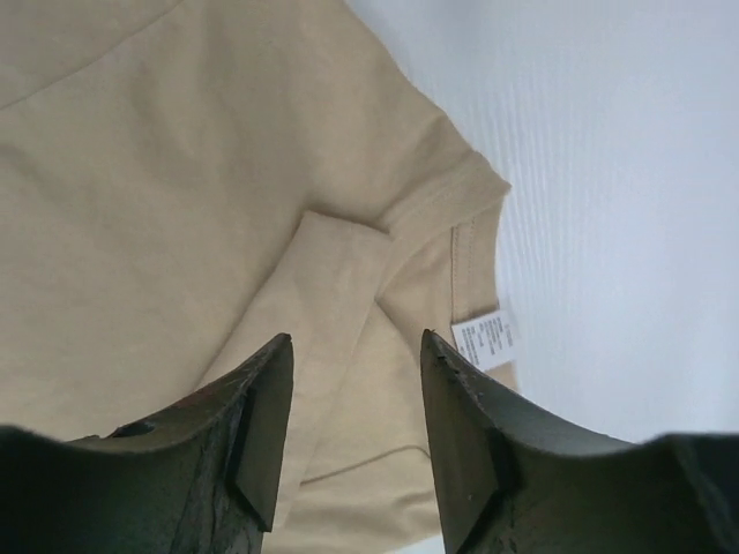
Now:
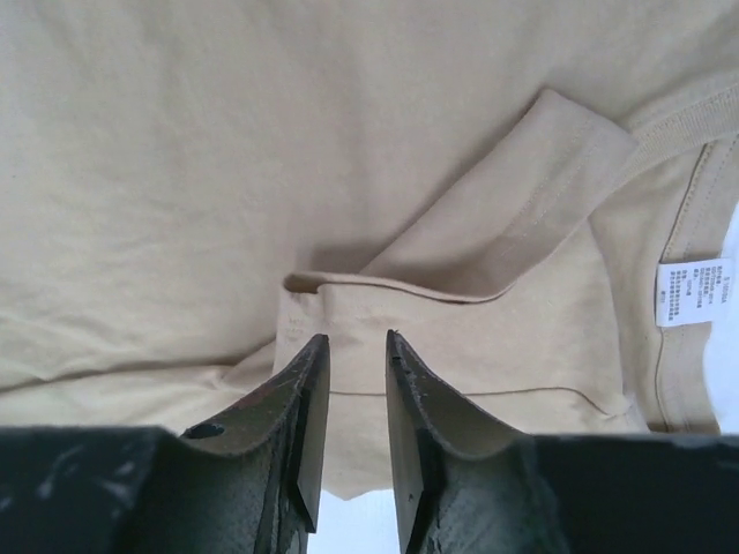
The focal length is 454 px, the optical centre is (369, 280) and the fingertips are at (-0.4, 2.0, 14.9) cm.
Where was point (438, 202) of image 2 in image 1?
[245, 315]
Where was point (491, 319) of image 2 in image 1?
[325, 403]
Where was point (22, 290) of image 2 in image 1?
out of view
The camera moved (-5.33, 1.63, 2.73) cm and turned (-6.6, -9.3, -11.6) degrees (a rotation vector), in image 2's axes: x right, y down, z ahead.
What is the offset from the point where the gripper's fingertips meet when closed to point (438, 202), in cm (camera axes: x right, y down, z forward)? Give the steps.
In image 1: (245, 315)
Lens distortion: small
With the camera's turn undone = (245, 315) rotated by (6.6, 9.3, 11.6) degrees = (322, 245)
Parallax in x = 322 - 438 = -116 px
Pixels from centre = 322 - 369 = -47 px
Depth = (focal length * move right - pixels from centre * move ahead) / parallax = (454 * (-5.33) - (-47) * 2.73) / (-116) = (-2419.82 - (-128.31)) / (-116) = -2291.51 / (-116) = 19.8 cm
Right of the camera = (x - centre x) * depth / focal length = (438 - 369) * 19.8 / 454 = 3.0 cm
Down from the camera = (y - centre y) * depth / focal length = (202 - 280) * 19.8 / 454 = -3.4 cm
From the fingertips = (right, down, depth) - fingertips = (3.0, -3.4, 19.8) - (-0.4, 2.0, 14.9) = (3.4, -5.4, 4.9) cm
Is that point where the fingertips would close? no
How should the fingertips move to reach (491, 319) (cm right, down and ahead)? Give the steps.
In image 1: (325, 403)
Lens distortion: small
With the camera's turn undone = (325, 403) rotated by (6.6, 9.3, 11.6) degrees = (381, 344)
Parallax in x = 381 - 491 = -110 px
Pixels from centre = 381 - 369 = 12 px
Depth = (focal length * move right - pixels from centre * move ahead) / parallax = (454 * (-5.33) - 12 * 2.73) / (-110) = (-2419.82 - 32.76) / (-110) = -2452.58 / (-110) = 22.3 cm
Right of the camera = (x - centre x) * depth / focal length = (491 - 369) * 22.3 / 454 = 6.0 cm
Down from the camera = (y - centre y) * depth / focal length = (319 - 280) * 22.3 / 454 = 1.9 cm
From the fingertips = (right, down, depth) - fingertips = (6.0, 1.9, 22.3) - (-0.4, 2.0, 14.9) = (6.4, -0.1, 7.4) cm
Is that point where the fingertips would close? no
